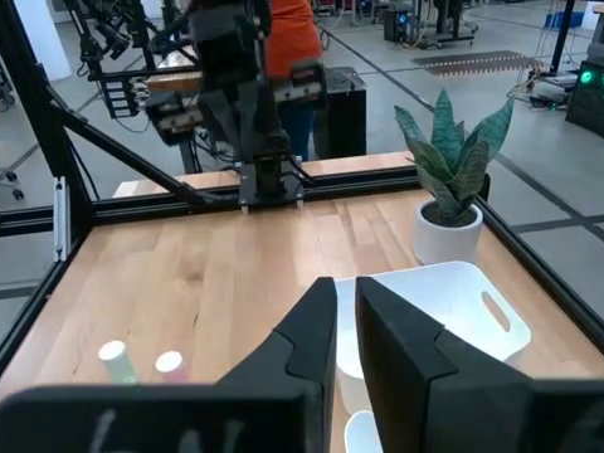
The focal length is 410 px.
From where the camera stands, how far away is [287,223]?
0.745 metres

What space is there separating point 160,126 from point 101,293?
1.046ft

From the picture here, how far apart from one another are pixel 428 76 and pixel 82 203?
15.427ft

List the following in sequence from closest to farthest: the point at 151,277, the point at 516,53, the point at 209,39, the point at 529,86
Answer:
the point at 209,39 < the point at 151,277 < the point at 529,86 < the point at 516,53

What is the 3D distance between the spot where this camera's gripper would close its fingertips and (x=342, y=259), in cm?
53.7

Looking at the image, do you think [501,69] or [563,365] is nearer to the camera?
[563,365]

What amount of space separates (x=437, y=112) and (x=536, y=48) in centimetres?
570.8

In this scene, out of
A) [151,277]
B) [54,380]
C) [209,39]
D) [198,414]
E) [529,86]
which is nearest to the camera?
[198,414]

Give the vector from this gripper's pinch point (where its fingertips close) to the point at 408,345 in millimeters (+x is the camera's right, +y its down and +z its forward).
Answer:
(5, 2, -40)

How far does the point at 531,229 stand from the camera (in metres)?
2.113

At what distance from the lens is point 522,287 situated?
21.98 inches

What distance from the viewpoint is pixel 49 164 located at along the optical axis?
0.711 meters

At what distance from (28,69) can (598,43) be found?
13.519ft

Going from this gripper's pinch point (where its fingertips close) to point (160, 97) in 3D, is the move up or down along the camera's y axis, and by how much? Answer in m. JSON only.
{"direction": "up", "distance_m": 0.149}

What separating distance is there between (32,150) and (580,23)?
598.5 centimetres

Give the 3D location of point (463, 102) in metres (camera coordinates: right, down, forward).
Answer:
(1.530, -1.171, 3.801)

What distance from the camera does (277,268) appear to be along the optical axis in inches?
25.04

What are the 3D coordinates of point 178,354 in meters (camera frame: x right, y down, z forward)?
(-0.142, 0.147, 0.472)

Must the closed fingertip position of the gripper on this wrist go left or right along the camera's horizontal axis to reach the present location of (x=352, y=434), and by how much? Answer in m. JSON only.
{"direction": "right", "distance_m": 0.030}

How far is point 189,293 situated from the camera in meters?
0.600

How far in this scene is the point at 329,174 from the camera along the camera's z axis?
0.885 m

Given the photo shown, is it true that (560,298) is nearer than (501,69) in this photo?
Yes

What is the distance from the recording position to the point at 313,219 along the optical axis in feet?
2.463

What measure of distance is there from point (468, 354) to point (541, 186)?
111.45 inches

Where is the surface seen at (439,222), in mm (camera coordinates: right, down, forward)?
(204, -7, 599)

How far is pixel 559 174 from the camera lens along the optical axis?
102.49 inches
